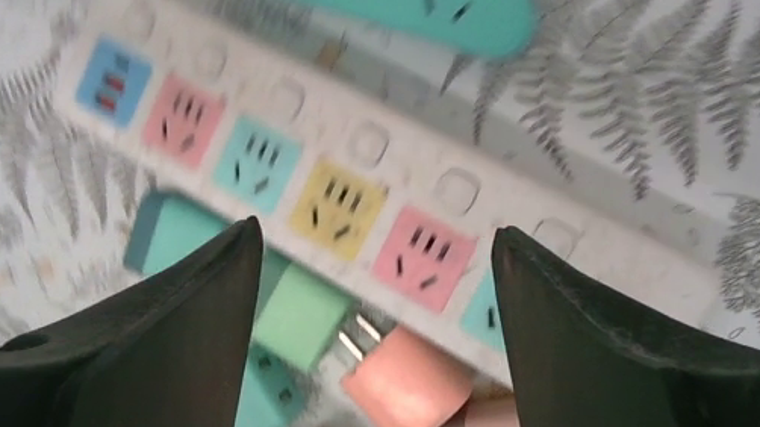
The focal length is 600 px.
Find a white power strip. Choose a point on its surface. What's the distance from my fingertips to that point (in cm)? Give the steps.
Where the fingertips would meet: pixel (375, 237), depth ~ 14.9 cm
White power strip: pixel (391, 209), depth ~ 24.6 cm
Forward = object depth - fingertip depth = 24.6 - 14.9 = 9.7 cm
Right of the fingertips ~ 0.5 cm
Down from the fingertips ~ 0.1 cm
Distance = sqrt(forward**2 + right**2 + down**2) = sqrt(9.7**2 + 0.5**2 + 0.1**2) = 9.7 cm
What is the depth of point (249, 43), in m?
0.262
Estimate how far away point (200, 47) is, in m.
0.268
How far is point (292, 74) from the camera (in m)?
0.257
